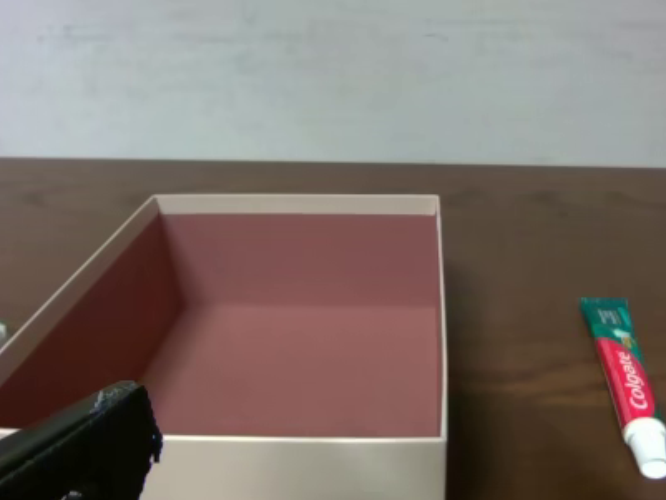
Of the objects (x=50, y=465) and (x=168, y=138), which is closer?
(x=50, y=465)

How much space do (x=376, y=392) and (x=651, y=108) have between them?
1.391 feet

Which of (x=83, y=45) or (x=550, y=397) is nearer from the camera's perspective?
(x=550, y=397)

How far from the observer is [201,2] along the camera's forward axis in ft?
1.82

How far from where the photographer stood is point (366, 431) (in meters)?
0.30

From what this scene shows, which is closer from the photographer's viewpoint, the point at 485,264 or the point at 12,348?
the point at 12,348

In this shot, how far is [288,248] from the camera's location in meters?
0.38

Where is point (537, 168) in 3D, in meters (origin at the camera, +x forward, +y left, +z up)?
(0.579, -0.230, 0.091)

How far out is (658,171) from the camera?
0.55 m

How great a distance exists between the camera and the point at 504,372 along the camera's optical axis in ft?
1.08

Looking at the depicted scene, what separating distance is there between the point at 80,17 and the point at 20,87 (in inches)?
4.86

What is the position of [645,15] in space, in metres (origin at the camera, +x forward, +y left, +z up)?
(0.468, -0.295, 0.222)

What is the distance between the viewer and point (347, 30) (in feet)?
1.76

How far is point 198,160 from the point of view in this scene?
65.8 centimetres

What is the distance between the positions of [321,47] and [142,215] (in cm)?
29.6

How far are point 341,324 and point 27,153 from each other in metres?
0.52

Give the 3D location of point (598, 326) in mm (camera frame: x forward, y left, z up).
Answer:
(337, -175, -51)

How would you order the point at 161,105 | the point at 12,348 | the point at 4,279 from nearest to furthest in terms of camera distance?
1. the point at 12,348
2. the point at 4,279
3. the point at 161,105

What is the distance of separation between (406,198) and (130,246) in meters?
0.17

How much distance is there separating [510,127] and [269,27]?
270mm

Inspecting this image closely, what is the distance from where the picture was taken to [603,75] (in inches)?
19.89

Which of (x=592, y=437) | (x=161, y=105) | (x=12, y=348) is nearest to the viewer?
(x=12, y=348)

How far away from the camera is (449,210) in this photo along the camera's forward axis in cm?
51.1
